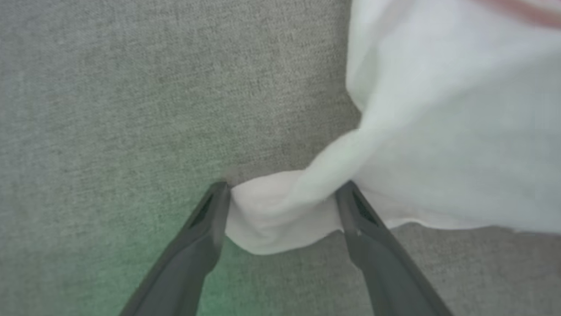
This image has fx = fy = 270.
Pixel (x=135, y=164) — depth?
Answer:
9.9 centimetres
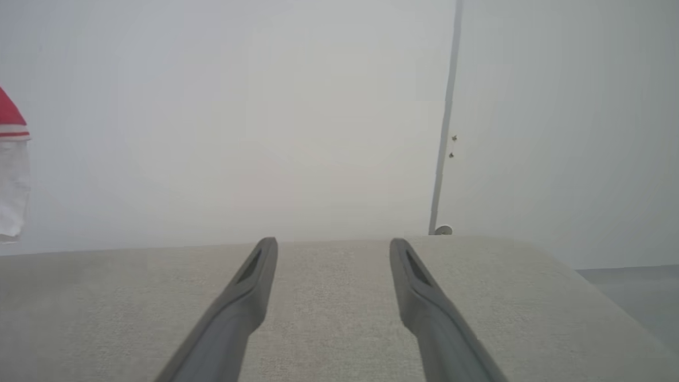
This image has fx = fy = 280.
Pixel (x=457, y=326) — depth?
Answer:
7.0 centimetres
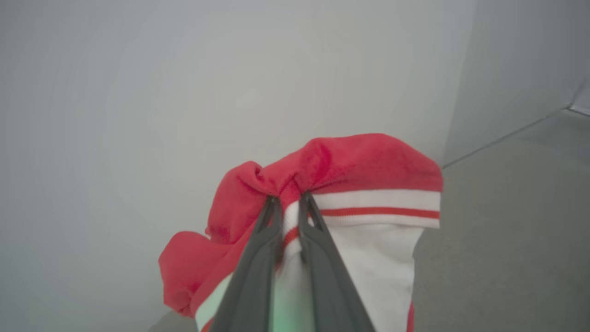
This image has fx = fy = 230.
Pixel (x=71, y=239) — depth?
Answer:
42.2 centimetres
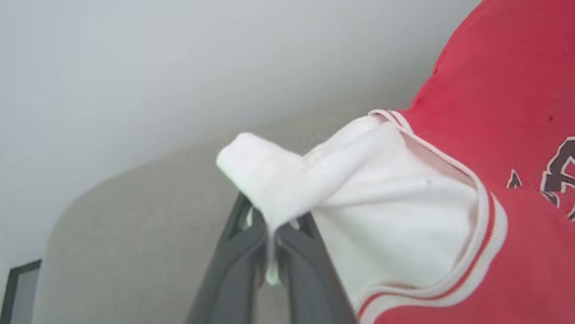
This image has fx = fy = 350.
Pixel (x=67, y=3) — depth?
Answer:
36.4 centimetres
